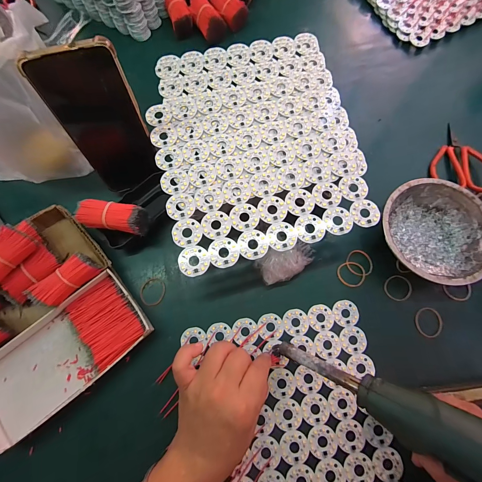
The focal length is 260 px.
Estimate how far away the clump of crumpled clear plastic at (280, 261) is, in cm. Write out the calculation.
Edges: (255, 266), (314, 251)
Physical size ≈ 7.4 cm
Size in pixels = √((314 - 255)² + (266 - 251)²) = 61 px
Distance from the camera = focal length × physical size / size in pixels = 260 × 7.4 / 61 = 31.5 cm
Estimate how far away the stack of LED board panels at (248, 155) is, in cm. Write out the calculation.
Edges: (230, 45), (285, 251)
Physical size ≈ 24.8 cm
Size in pixels = √((285 - 230)² + (251 - 45)²) = 213 px
Distance from the camera = focal length × physical size / size in pixels = 260 × 24.8 / 213 = 30.3 cm
